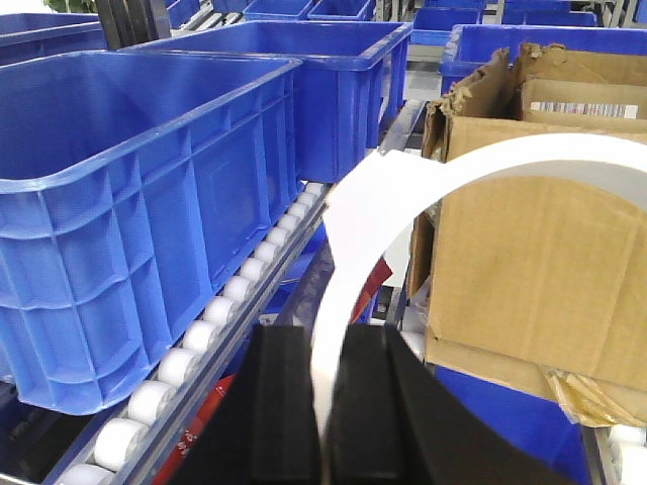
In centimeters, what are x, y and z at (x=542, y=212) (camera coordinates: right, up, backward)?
(11.9, 0.7, -27.7)

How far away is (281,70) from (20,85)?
0.307m

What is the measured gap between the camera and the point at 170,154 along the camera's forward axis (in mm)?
337

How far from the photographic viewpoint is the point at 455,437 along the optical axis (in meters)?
0.072

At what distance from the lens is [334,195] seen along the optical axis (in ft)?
0.427

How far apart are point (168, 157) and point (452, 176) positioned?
10.58 inches

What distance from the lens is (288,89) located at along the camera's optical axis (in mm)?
533

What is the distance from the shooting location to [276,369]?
0.093 metres

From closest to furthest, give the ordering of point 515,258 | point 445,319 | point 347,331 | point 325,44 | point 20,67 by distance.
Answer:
point 347,331 < point 515,258 < point 445,319 < point 20,67 < point 325,44

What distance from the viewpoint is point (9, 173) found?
22.24 inches

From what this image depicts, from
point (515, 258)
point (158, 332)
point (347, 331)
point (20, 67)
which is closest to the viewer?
point (347, 331)

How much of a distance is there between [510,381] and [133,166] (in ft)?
0.915

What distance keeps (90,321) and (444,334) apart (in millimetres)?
221

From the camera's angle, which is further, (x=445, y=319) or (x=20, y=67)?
(x=20, y=67)

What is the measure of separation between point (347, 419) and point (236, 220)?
394 mm

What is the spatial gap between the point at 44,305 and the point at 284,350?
8.62 inches

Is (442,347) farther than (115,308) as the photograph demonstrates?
Yes

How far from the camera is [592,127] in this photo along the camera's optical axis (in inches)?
11.58

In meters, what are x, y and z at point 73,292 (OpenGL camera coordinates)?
(-0.141, -0.037, -0.279)

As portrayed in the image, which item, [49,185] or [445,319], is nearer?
[49,185]

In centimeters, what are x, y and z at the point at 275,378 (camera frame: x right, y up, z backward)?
(-0.9, -2.8, -9.0)

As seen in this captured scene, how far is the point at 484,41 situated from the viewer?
0.772m

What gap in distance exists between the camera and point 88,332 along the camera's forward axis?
0.296 m
